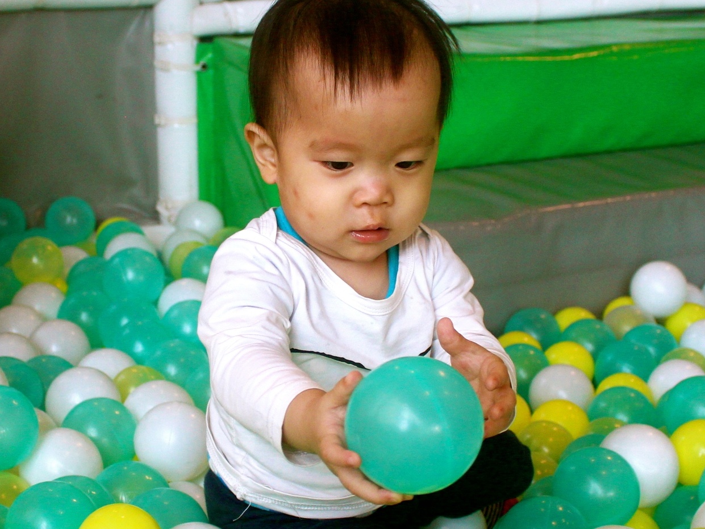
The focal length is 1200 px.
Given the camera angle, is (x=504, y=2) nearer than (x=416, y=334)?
No

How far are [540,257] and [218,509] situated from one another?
3.10ft

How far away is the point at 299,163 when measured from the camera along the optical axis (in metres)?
1.14

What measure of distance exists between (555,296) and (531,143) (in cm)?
38

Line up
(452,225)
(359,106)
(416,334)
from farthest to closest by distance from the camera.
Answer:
(452,225), (416,334), (359,106)

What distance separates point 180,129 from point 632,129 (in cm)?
93

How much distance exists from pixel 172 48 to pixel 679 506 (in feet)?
4.52

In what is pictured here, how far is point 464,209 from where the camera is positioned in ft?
6.68

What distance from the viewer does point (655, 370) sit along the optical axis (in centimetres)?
182

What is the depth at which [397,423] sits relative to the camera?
2.97 ft

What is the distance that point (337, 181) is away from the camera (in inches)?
44.8

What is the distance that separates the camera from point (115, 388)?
1658mm

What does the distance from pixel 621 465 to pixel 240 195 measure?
1.13m

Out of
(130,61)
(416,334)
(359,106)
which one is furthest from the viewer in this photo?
(130,61)

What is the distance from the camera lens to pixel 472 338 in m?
1.27

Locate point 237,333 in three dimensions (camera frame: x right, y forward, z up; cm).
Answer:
(-11, 115, -7)

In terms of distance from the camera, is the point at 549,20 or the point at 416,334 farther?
the point at 549,20

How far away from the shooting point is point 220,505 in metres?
1.31

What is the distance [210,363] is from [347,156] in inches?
11.1

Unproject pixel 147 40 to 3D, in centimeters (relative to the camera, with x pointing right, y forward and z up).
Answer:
(-41, 240, 46)

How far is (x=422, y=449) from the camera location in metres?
0.91

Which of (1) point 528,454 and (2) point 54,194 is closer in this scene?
(1) point 528,454

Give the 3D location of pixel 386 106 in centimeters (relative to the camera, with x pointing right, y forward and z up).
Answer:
(3, 109, 14)
